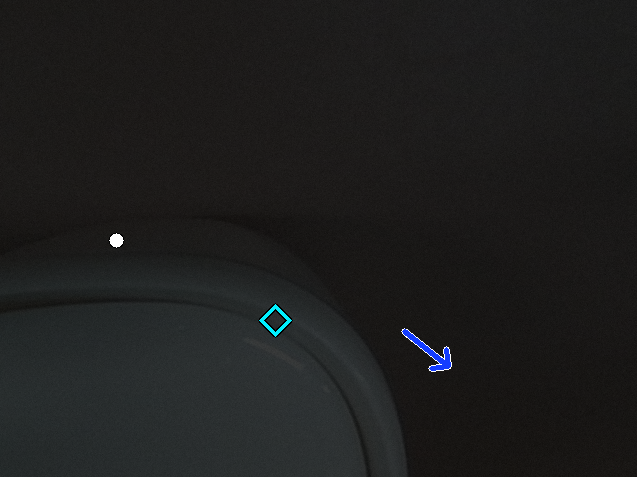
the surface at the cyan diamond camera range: 6 inches
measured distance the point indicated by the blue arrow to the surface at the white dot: 5 inches
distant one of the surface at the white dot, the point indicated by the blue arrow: the point indicated by the blue arrow
